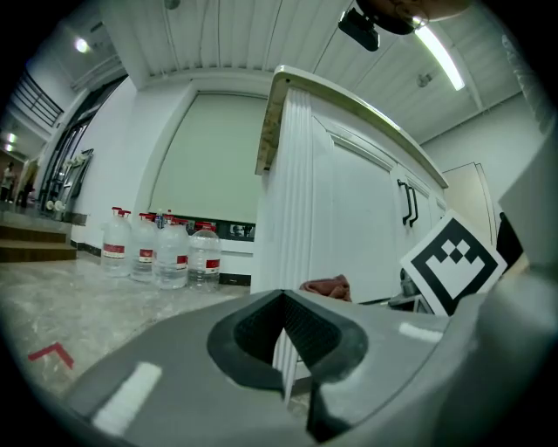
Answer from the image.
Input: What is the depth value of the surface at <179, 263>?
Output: 0.780 metres.
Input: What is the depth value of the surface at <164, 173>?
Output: 1.183 metres.
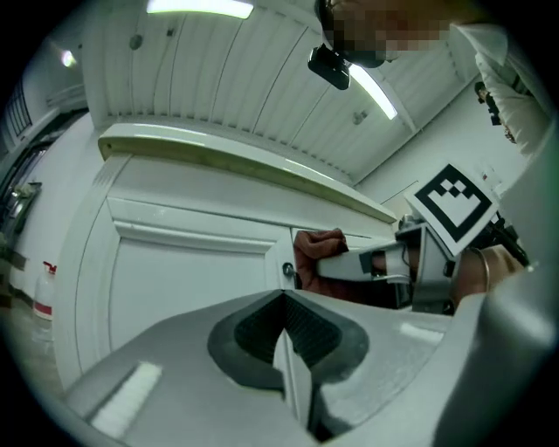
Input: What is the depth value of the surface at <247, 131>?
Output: 1.932 metres.
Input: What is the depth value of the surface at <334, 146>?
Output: 2.271 metres.
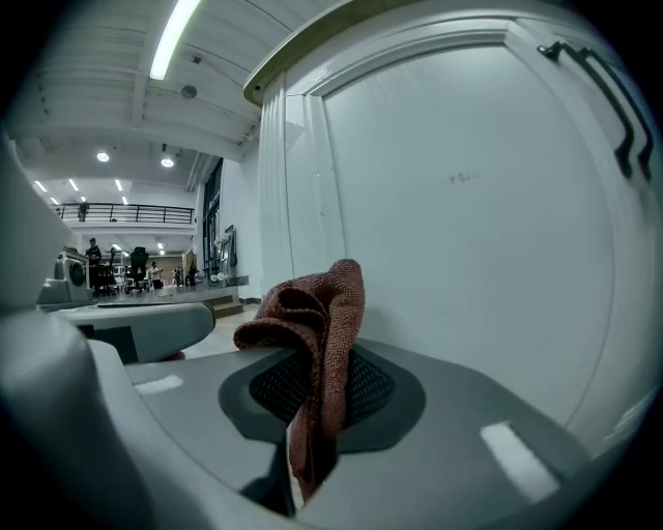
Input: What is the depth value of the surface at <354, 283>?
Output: 0.092 metres.
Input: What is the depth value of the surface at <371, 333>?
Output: 0.103 metres.
